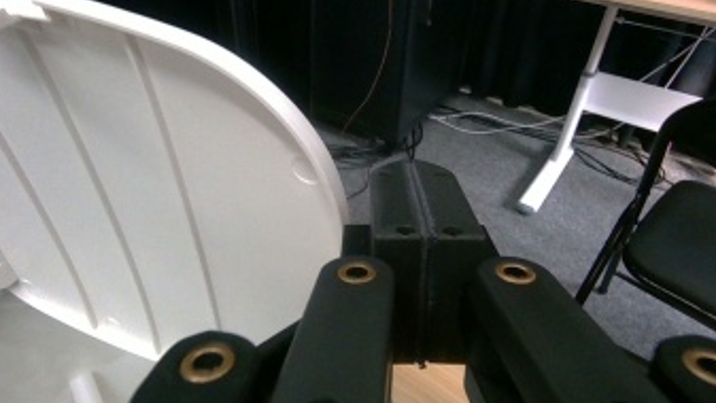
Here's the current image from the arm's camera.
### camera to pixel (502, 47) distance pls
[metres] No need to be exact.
About 2.0 m

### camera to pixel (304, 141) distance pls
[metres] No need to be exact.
About 0.1 m

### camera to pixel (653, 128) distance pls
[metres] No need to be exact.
About 1.6 m

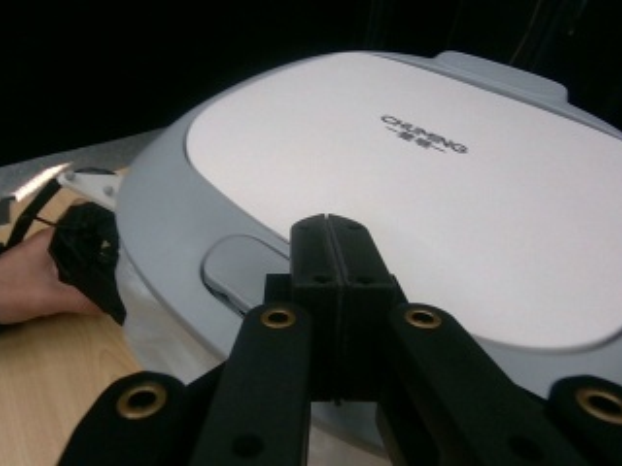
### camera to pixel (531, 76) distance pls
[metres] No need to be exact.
About 0.2 m

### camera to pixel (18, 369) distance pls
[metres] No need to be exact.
About 0.3 m

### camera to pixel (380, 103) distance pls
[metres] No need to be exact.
About 0.2 m

